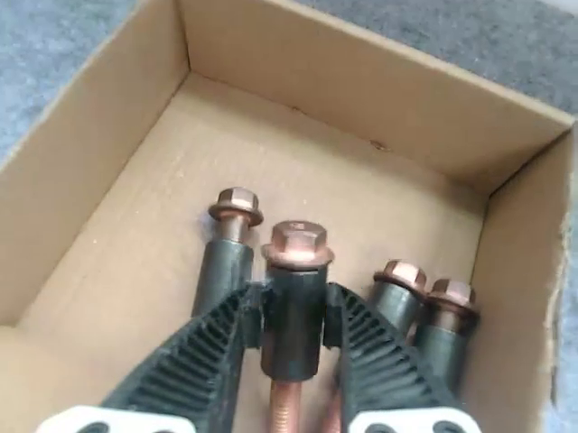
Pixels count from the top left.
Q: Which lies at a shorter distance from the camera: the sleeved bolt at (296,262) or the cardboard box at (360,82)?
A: sleeved bolt
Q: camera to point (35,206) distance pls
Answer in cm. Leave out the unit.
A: 12.5
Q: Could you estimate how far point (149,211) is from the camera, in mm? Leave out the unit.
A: 160
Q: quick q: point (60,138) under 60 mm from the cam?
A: Nope.
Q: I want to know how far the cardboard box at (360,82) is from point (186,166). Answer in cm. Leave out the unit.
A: 7.8
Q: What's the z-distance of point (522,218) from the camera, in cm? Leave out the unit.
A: 14.8
